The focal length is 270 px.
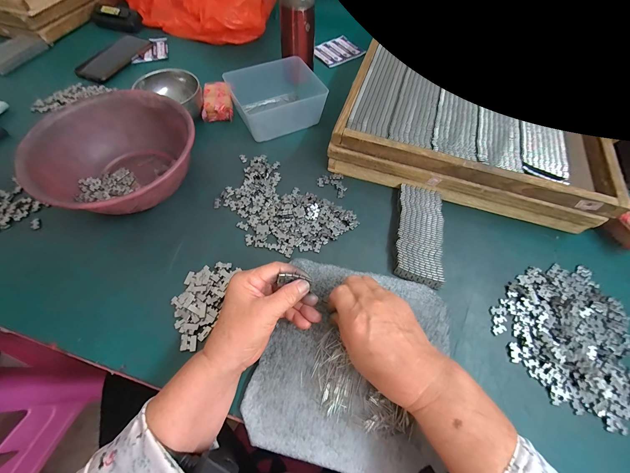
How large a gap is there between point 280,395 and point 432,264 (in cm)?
24.6

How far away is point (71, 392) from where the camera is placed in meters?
0.713

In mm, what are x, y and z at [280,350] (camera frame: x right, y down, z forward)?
(-39, 131, 307)

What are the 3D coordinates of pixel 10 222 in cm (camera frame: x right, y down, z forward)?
(-44.2, -2.0, 38.7)

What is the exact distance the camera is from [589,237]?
40.7 centimetres

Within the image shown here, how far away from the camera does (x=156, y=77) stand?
1.540 feet

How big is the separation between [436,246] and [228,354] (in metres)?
0.294

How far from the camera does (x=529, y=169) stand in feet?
1.214

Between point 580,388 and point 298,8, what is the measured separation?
2.202 ft

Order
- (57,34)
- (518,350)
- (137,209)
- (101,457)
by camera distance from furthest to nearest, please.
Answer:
(57,34) > (137,209) > (518,350) > (101,457)

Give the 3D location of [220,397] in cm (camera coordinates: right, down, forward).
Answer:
(-9.0, 15.5, 25.6)

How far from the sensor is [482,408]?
8.28 inches

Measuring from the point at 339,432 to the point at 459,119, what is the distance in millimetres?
450

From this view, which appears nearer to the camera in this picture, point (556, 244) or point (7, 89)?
point (556, 244)

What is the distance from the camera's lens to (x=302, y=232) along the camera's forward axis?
15.20 inches

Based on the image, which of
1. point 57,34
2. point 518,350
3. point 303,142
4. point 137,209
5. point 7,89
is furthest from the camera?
point 57,34

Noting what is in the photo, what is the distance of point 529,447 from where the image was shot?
0.202 metres

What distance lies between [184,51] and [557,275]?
84.3cm

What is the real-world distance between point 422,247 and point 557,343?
0.609 feet

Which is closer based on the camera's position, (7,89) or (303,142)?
(303,142)

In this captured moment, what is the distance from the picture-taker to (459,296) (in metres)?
0.350

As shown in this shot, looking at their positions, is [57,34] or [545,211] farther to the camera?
[57,34]

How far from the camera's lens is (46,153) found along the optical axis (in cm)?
37.6
